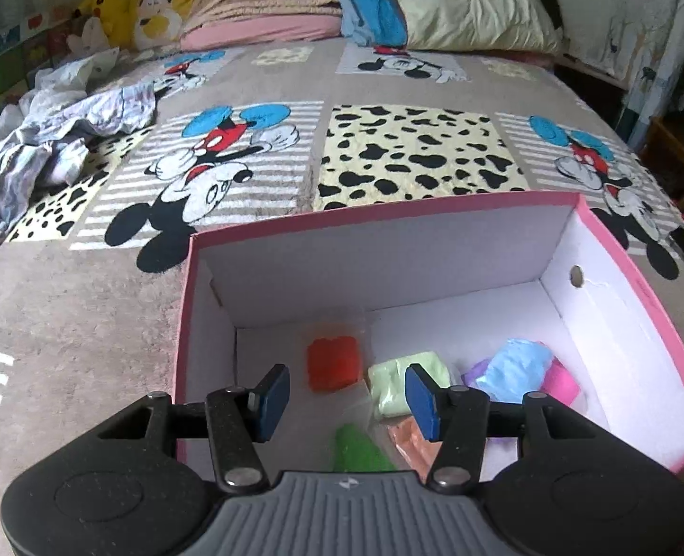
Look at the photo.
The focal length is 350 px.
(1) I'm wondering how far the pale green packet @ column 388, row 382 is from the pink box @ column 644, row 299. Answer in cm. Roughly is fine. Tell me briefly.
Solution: Straight line: 18 centimetres.
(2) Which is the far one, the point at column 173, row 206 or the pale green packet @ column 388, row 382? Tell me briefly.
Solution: The point at column 173, row 206 is more distant.
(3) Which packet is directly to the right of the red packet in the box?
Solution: The pale green packet
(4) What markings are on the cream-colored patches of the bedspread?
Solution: The cream patches have irregular black spots on them.
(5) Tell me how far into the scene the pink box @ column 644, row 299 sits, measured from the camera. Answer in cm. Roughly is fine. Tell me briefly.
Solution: It's 16 centimetres away.
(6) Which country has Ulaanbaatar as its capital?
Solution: Ulaanbaatar is the capital of Mongolia.
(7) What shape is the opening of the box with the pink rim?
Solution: The opening of the box is rectangular.
